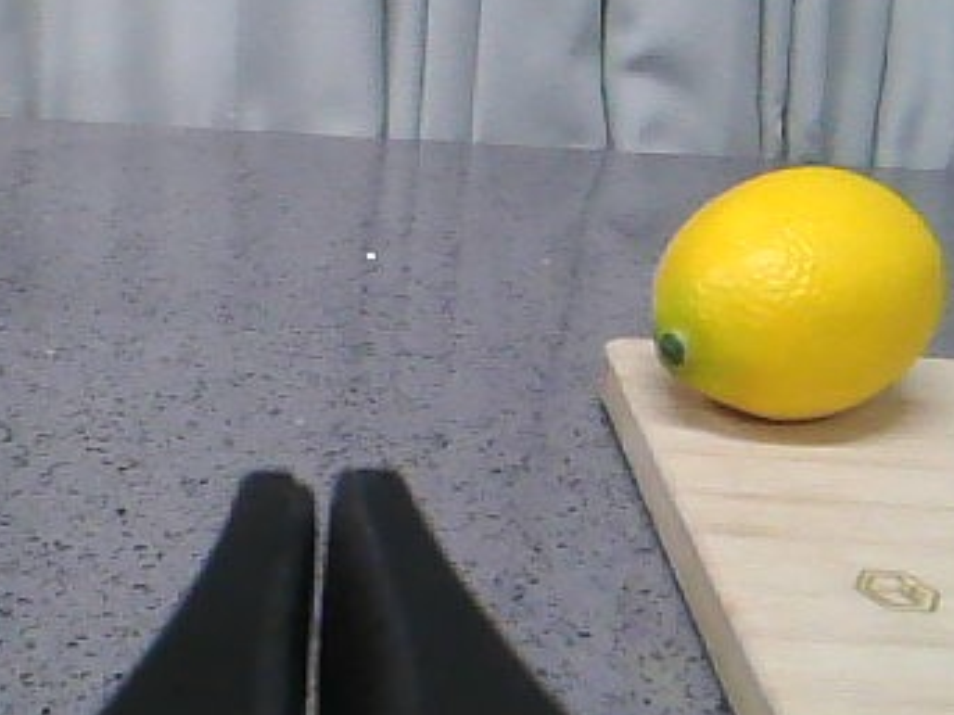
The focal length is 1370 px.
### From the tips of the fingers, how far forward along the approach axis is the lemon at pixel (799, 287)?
21.9 centimetres

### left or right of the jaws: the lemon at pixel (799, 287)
right

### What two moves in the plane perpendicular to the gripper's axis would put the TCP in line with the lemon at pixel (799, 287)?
12.4 centimetres right; 7.7 centimetres down

